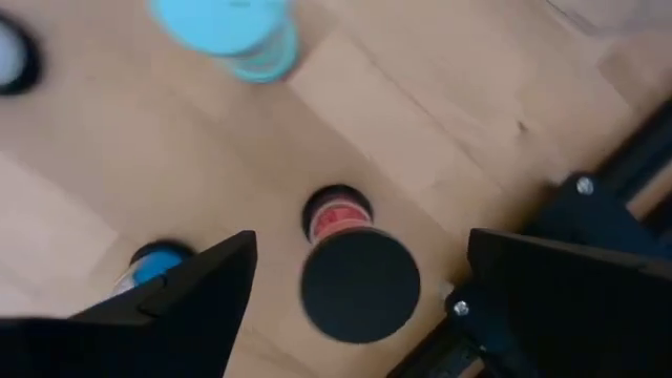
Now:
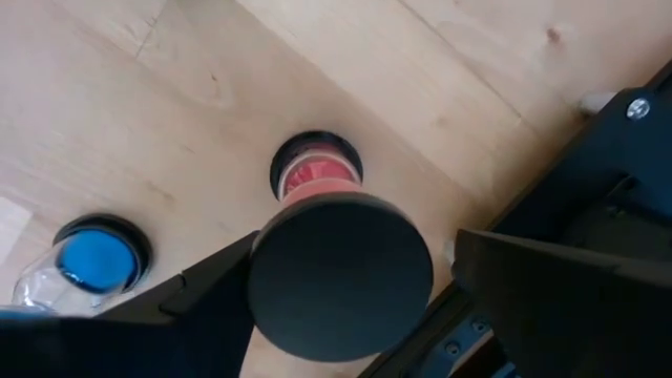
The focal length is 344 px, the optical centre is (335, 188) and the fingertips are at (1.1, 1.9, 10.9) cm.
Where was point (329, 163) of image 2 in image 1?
[349, 209]
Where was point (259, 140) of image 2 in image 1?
[296, 189]
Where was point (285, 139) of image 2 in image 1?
[315, 189]
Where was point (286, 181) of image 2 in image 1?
[316, 222]
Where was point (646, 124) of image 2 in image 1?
[592, 198]
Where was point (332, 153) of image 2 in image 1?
[351, 202]
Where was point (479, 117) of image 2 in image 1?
[467, 183]
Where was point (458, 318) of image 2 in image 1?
[446, 351]
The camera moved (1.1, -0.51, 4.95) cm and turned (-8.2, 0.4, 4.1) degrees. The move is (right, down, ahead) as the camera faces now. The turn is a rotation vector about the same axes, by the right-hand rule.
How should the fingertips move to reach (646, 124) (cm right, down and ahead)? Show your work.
Match in image 1: (592, 198)
Lens distortion: small
Corrected for the turn = (592, 198) rotated by (8.2, -0.4, -4.1) degrees = (589, 130)
Shift in x = 589 − 646 = -57 px
Pixels from centre = 589 − 335 = 254 px
Depth = (focal length × move right − pixels from centre × move ahead) ÷ shift = (344 × 1.1 − 254 × 4.95) ÷ (-57) = (378.4 − 1257.3) ÷ (-57) = -878.9 ÷ (-57) = 15.4 cm
Right of the camera ≈ 14.1 cm
Down from the camera ≈ -2.9 cm
Offset = (right, down, depth) − fingertips = (14.1, -2.9, 15.4) − (1.1, 1.9, 10.9) = (13.0, -4.8, 4.5) cm
Between the fingers? no
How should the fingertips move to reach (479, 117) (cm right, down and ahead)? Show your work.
Match in image 1: (467, 183)
Lens distortion: small
Corrected for the turn = (467, 183) rotated by (8.2, -0.4, -4.1) degrees = (464, 124)
Shift in x = 464 − 479 = -15 px
Pixels from centre = 464 − 335 = 129 px
Depth = (focal length × move right − pixels from centre × move ahead) ÷ shift = (344 × 1.1 − 129 × 4.95) ÷ (-15) = (378.4 − 638.55) ÷ (-15) = -260.15 ÷ (-15) = 17.3 cm
Right of the camera = (x − centre x) × depth ÷ focal length = (479 − 335) × 17.3 ÷ 344 = 7.2 cm
Down from the camera = (y − centre y) × depth ÷ focal length = (117 − 188) × 17.3 ÷ 344 = -3.6 cm
Offset = (right, down, depth) − fingertips = (7.2, -3.6, 17.3) − (1.1, 1.9, 10.9) = (6.1, -5.5, 6.4) cm
Between the fingers? no
